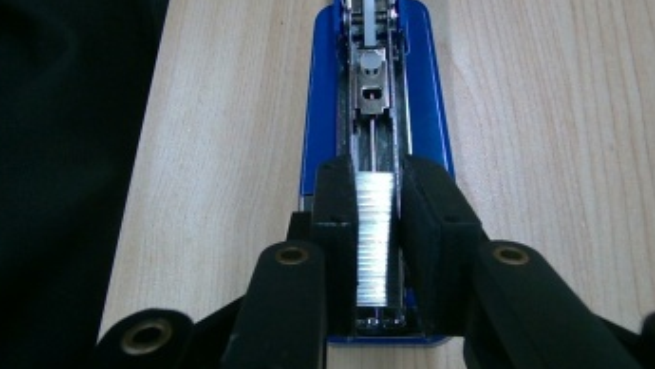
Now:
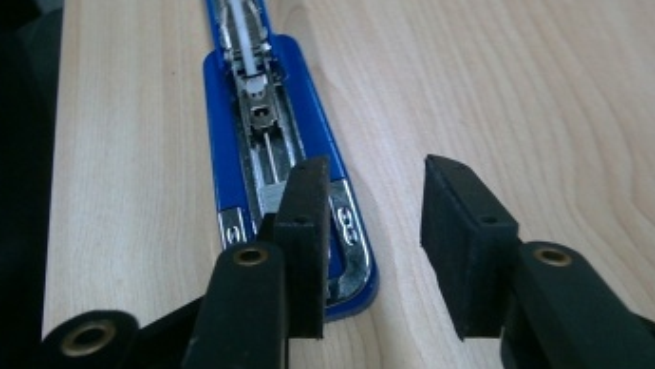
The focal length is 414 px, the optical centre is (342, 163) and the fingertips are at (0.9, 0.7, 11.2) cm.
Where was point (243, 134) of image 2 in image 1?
[347, 114]
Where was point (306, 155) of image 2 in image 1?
[413, 152]
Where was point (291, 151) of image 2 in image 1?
[397, 146]
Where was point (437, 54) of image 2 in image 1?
[599, 53]
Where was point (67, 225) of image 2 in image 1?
[149, 169]
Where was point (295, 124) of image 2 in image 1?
[407, 114]
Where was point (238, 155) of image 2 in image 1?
[335, 134]
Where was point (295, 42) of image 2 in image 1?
[425, 10]
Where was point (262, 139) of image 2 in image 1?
[367, 126]
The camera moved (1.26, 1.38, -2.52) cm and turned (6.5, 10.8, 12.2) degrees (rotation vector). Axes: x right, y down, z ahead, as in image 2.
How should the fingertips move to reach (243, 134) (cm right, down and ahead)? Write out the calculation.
In image 1: (347, 114)
Lens distortion: small
With the camera's turn undone = (347, 114) rotated by (-6.5, -10.8, -12.2) degrees = (263, 169)
Shift in y = 169 − 134 = 35 px
Pixels from centre = 169 − 163 = 6 px
Depth = (focal length × move down − pixels from centre × move ahead) ÷ shift = (414 × 1.38 − 6 × (-2.52)) ÷ 35 = (571.32 − (-15.12)) ÷ 35 = 586.44 ÷ 35 = 16.8 cm
Right of the camera = (x − centre x) × depth ÷ focal length = (243 − 342) × 16.8 ÷ 414 = -4.0 cm
Down from the camera = (y − centre y) × depth ÷ focal length = (134 − 163) × 16.8 ÷ 414 = -1.2 cm
Offset = (right, down, depth) − fingertips = (-4.0, -1.2, 16.8) − (0.9, 0.7, 11.2) = (-4.9, -1.9, 5.6) cm
Between the fingers? no
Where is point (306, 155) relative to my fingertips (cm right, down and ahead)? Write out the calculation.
In image 1: (413, 152)
Lens distortion: small
With the camera's turn undone = (413, 152) rotated by (-6.5, -10.8, -12.2) degrees = (336, 192)
Shift in y = 192 − 155 = 37 px
Pixels from centre = 192 − 163 = 29 px
Depth = (focal length × move down − pixels from centre × move ahead) ÷ shift = (414 × 1.38 − 29 × (-2.52)) ÷ 37 = (571.32 − (-73.08)) ÷ 37 = 644.4 ÷ 37 = 17.4 cm
Right of the camera = (x − centre x) × depth ÷ focal length = (306 − 342) × 17.4 ÷ 414 = -1.5 cm
Down from the camera = (y − centre y) × depth ÷ focal length = (155 − 163) × 17.4 ÷ 414 = -0.3 cm
Offset = (right, down, depth) − fingertips = (-1.5, -0.3, 17.4) − (0.9, 0.7, 11.2) = (-2.4, -1.0, 6.2) cm
Between the fingers? no
